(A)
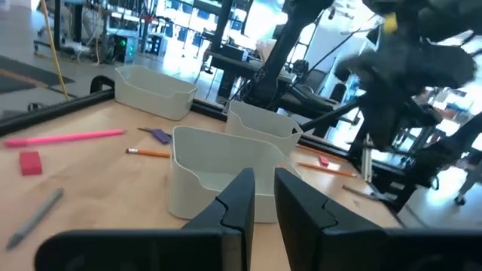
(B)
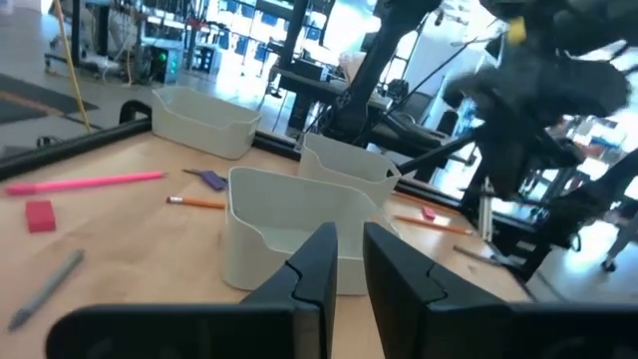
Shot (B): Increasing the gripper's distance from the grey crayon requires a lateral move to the right.
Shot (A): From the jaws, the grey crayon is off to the left as seen in the photo.
